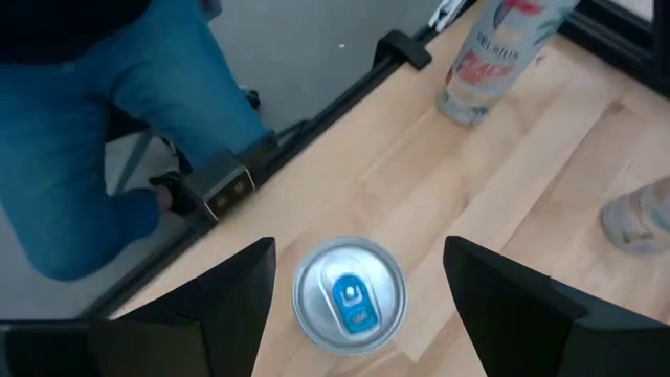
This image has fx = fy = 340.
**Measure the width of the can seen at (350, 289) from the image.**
That'd be about 52 mm.

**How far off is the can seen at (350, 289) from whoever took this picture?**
Estimated at 149 mm.

